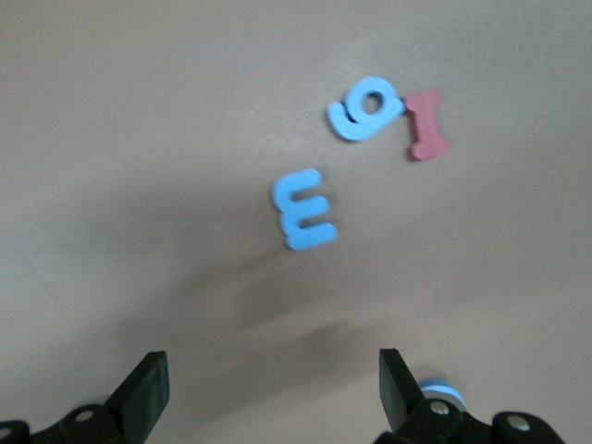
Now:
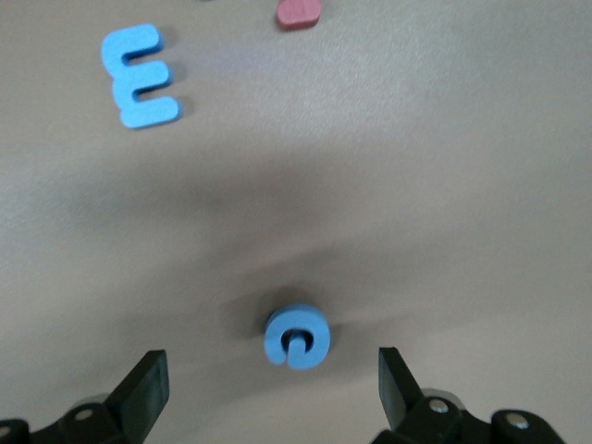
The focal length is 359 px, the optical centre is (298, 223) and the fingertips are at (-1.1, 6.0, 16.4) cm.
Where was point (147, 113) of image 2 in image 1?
[310, 237]
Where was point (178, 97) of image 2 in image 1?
[332, 221]
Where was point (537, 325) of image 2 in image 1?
out of view
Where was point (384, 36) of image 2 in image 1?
[489, 159]
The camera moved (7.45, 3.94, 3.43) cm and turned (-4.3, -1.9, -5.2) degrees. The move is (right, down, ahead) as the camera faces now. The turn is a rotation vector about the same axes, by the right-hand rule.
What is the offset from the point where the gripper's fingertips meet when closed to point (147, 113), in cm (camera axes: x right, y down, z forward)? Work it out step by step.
In image 1: (310, 237)
Lens distortion: small
Corrected for the turn = (310, 237) rotated by (4.3, 1.9, 5.2) degrees = (322, 212)
Disparity in x = 322 − 147 = 175 px
Pixels from centre = 322 − 298 = 24 px
Depth = (focal length × move right − pixels from centre × move ahead) / disparity = (359 × 7.45 − 24 × 3.43) / 175 = (2674.55 − 82.32) / 175 = 2592.23 / 175 = 14.8 cm
Right of the camera = (x − centre x) × depth / focal length = (147 − 298) × 14.8 / 359 = -6.2 cm
Down from the camera = (y − centre y) × depth / focal length = (113 − 223) × 14.8 / 359 = -4.5 cm
Offset = (right, down, depth) − fingertips = (-6.2, -4.5, 14.8) − (-1.1, 6.0, 16.4) = (-5.1, -10.5, -1.6) cm
Between the fingers? no
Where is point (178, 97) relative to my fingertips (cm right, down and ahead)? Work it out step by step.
In image 1: (332, 221)
Lens distortion: small
Corrected for the turn = (332, 221) rotated by (4.3, 1.9, 5.2) degrees = (345, 198)
Disparity in x = 345 − 178 = 167 px
Pixels from centre = 345 − 298 = 47 px
Depth = (focal length × move right − pixels from centre × move ahead) / disparity = (359 × 7.45 − 47 × 3.43) / 167 = (2674.55 − 161.21) / 167 = 2513.34 / 167 = 15.0 cm
Right of the camera = (x − centre x) × depth / focal length = (178 − 298) × 15.0 / 359 = -5.0 cm
Down from the camera = (y − centre y) × depth / focal length = (97 − 223) × 15.0 / 359 = -5.3 cm
Offset = (right, down, depth) − fingertips = (-5.0, -5.3, 15.0) − (-1.1, 6.0, 16.4) = (-3.9, -11.3, -1.4) cm
Between the fingers? no
